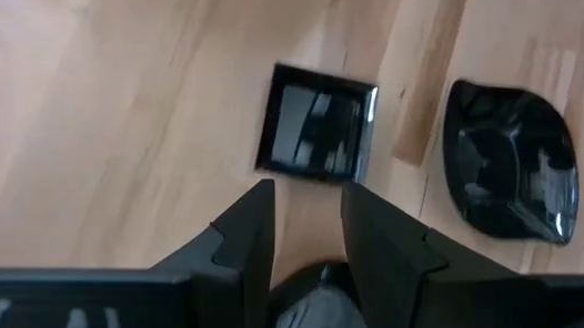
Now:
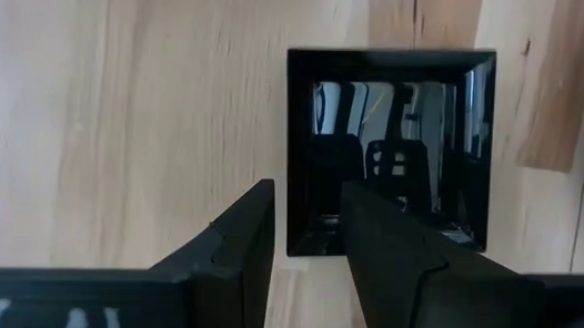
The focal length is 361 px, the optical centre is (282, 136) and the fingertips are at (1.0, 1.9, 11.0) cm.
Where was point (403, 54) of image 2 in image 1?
[335, 78]
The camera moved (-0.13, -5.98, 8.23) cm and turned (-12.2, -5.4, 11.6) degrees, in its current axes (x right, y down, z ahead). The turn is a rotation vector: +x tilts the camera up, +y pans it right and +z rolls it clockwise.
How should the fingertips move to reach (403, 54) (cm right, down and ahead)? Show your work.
Same point in image 1: (335, 78)
Lens distortion: small
Without the rotation = (335, 78) rotated by (12.2, 5.4, -11.6) degrees = (353, -20)
Parallax in y = -20 - 54 = -74 px
Pixels from centre = -20 - 136 = -156 px
Depth = (focal length × move down - pixels from centre × move ahead) / parallax = (361 × (-5.98) - (-156) × 8.23) / (-74) = (-2158.78 - (-1283.88)) / (-74) = -874.9 / (-74) = 11.8 cm
Right of the camera = (x - centre x) × depth / focal length = (403 - 282) × 11.8 / 361 = 4.0 cm
Down from the camera = (y - centre y) × depth / focal length = (54 - 136) × 11.8 / 361 = -2.7 cm
Offset = (right, down, depth) - fingertips = (4.0, -2.7, 11.8) - (1.0, 1.9, 11.0) = (3.0, -4.6, 0.8) cm
Would closing now pinch that exact spot? no
